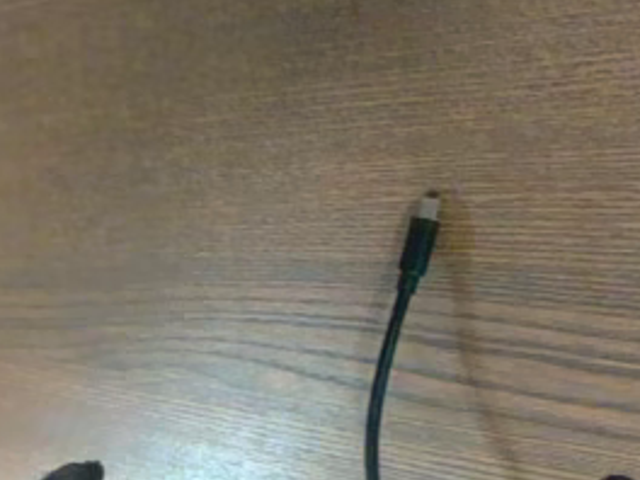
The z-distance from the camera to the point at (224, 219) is 31.4 cm.
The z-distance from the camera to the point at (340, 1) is 27.0 cm.
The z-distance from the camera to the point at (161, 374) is 34.8 cm.
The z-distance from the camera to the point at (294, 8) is 28.1 cm.
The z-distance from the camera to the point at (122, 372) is 36.4 cm.
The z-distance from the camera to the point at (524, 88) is 23.4 cm.
